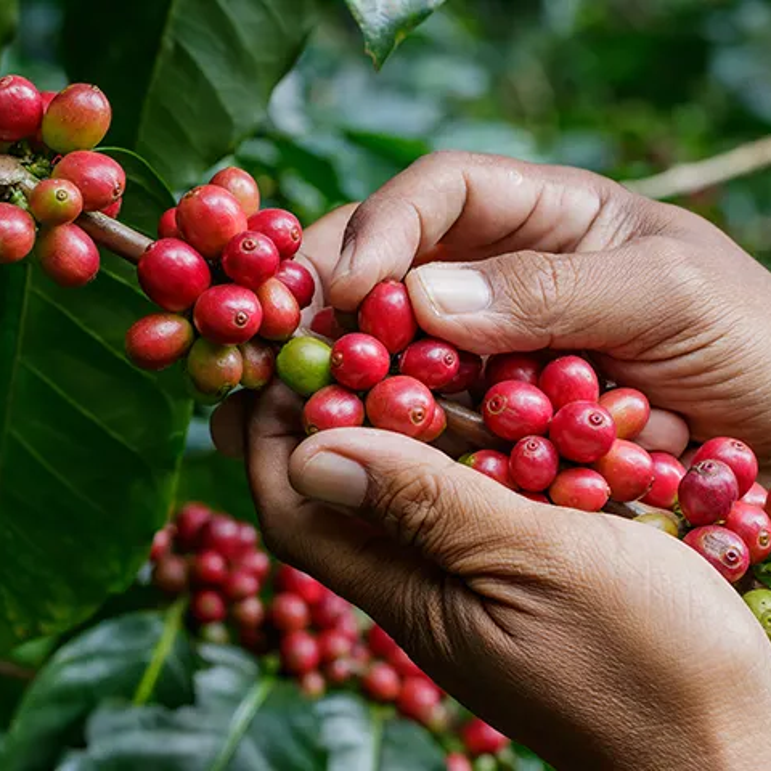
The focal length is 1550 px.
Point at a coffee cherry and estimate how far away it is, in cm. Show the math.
Location: (389, 315)
Edges: (379, 283), (399, 352)
Span in the image = √((399 - 379)² + (352 - 283)²) = 72 px
True span ≈ 1.5 cm
Distance from the camera = focal length × true span / span in the image = 1550 × 1.5 / 72 = 32.3 cm
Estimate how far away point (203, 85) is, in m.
0.38
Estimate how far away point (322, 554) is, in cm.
33.2
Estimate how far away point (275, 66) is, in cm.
38.6
